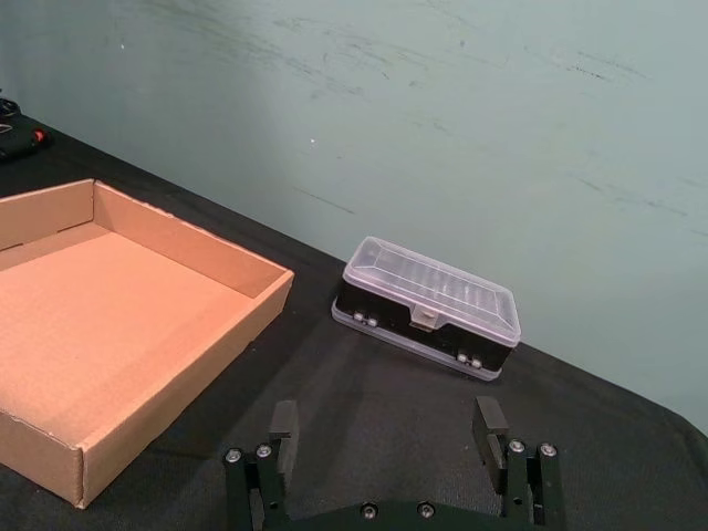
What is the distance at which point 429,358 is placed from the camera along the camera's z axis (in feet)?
1.223

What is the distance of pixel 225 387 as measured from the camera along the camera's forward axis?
27.8cm

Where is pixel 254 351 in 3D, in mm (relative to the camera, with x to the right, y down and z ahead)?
(-71, 61, 315)

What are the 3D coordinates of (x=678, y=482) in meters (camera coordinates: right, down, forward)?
(0.255, 0.170, 0.339)

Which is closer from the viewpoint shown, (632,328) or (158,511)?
(158,511)

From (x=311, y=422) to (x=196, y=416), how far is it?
0.229ft

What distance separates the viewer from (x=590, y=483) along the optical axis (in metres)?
0.307

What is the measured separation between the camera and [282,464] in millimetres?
133

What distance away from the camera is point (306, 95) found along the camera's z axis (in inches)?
27.49

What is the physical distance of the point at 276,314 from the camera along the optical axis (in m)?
0.349

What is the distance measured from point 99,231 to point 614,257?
2.139ft

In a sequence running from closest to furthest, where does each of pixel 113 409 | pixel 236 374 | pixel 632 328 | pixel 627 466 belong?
pixel 113 409
pixel 236 374
pixel 627 466
pixel 632 328

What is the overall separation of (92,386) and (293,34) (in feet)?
1.988

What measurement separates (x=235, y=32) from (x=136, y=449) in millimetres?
683

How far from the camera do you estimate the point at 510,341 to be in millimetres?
349

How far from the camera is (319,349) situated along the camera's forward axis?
1.114 feet

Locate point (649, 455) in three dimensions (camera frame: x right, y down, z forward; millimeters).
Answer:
(246, 156, 357)

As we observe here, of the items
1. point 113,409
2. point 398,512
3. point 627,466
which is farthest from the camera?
point 627,466

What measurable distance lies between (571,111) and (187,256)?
0.522 meters

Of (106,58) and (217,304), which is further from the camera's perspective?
(106,58)

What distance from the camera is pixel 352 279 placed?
358 millimetres

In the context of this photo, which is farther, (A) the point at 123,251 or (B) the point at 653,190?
(B) the point at 653,190

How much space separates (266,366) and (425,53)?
0.513 metres
